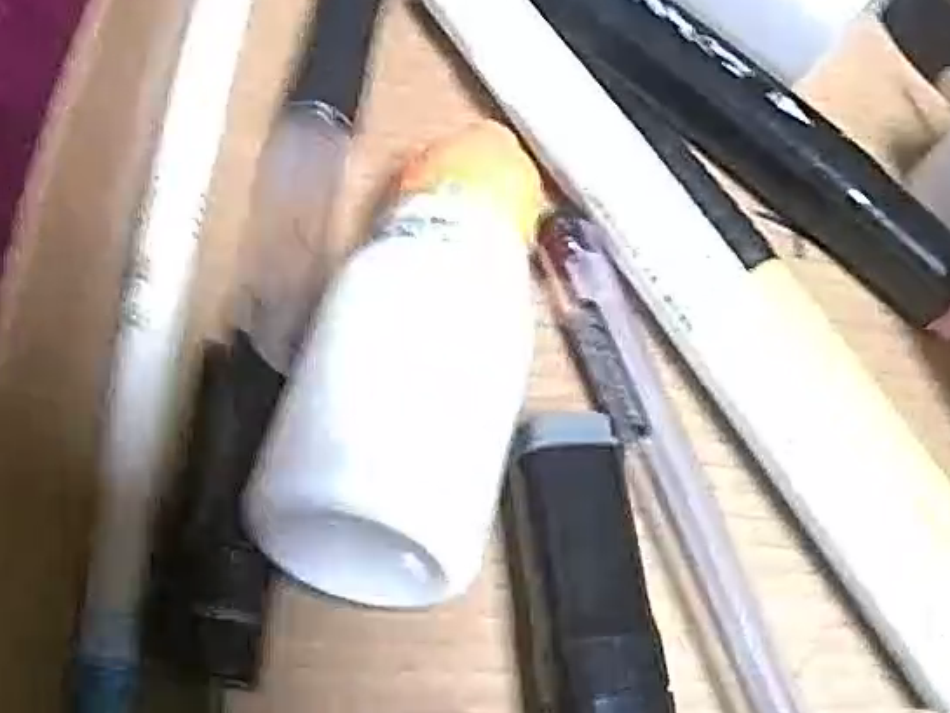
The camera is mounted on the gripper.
A grasp on the white glue bottle near column 386, row 447 requires a jaw opening of about one inch.
The white glue bottle near column 386, row 447 is at a depth of five inches.
